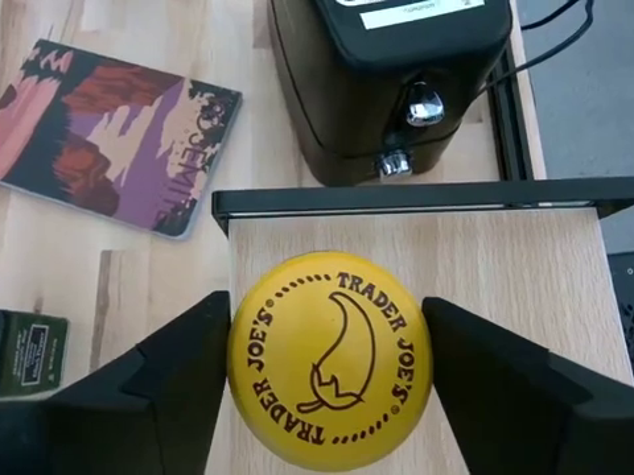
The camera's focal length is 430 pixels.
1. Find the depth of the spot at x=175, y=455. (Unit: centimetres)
Approximately 6.5 centimetres
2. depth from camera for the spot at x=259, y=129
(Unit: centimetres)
Approximately 40.1 centimetres
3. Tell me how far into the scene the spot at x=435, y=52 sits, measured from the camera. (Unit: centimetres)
Approximately 24.9 centimetres
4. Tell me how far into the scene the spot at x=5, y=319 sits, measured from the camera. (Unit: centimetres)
Approximately 26.8 centimetres
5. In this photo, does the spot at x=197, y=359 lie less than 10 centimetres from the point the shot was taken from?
Yes
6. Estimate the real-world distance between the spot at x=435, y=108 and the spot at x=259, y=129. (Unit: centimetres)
Approximately 18.4 centimetres
